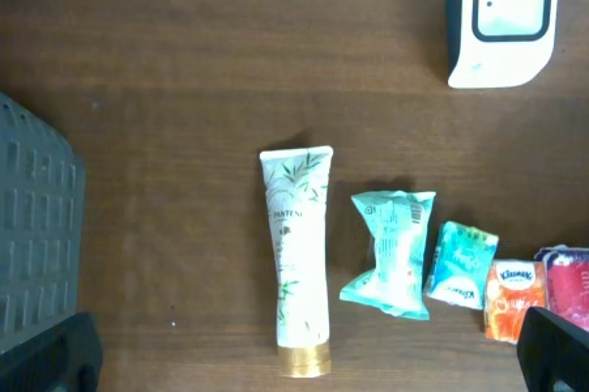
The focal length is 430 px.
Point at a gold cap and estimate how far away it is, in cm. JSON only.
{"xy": [304, 361], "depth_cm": 37.7}
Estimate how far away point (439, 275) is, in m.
0.400
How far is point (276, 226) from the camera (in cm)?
40.1
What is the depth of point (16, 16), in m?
0.458
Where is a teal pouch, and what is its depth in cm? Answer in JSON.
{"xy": [395, 211], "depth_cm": 39.9}
